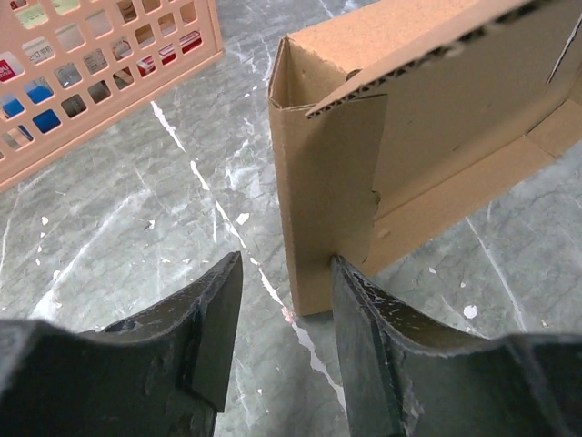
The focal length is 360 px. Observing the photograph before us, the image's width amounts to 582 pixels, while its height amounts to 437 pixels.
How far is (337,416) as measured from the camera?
6.52 inches

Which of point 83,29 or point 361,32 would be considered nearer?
point 361,32

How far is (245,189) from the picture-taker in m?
0.240

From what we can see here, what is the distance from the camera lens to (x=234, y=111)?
28.2 centimetres

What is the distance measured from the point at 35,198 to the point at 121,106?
0.302ft

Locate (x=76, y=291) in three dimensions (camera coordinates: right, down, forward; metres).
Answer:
(-0.122, 0.040, 0.202)

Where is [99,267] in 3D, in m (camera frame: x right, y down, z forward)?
(-0.113, 0.027, 0.210)

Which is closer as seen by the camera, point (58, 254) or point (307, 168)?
point (307, 168)

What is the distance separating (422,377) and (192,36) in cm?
31.4

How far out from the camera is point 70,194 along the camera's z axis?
0.788 feet

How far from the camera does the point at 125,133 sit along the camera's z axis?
271mm

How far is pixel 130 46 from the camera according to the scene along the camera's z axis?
0.842 feet

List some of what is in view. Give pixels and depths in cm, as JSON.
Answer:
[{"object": "box", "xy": [323, 200], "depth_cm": 11.7}]

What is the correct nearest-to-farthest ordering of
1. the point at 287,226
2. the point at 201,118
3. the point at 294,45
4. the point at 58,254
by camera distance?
1. the point at 294,45
2. the point at 287,226
3. the point at 58,254
4. the point at 201,118

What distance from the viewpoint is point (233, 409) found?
0.168m

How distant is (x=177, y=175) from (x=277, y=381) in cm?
15.1

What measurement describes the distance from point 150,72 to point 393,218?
22.2 cm

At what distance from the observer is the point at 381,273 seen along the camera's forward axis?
0.205 meters
